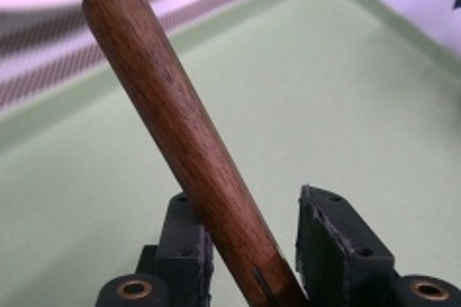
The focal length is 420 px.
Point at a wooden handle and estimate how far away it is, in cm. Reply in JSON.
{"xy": [121, 20], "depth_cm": 7.6}
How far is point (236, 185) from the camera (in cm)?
8.3
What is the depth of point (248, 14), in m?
0.267
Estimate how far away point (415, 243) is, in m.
0.210
